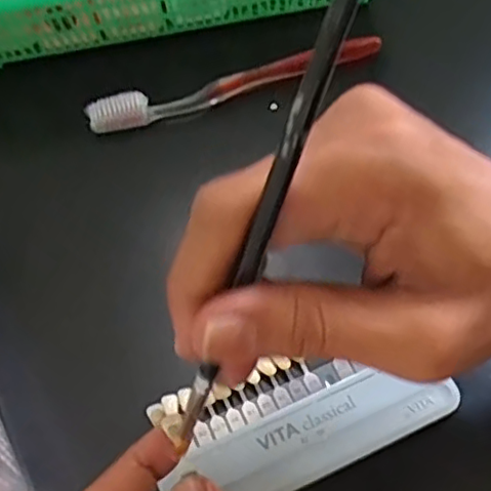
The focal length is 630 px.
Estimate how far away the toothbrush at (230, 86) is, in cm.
40.4
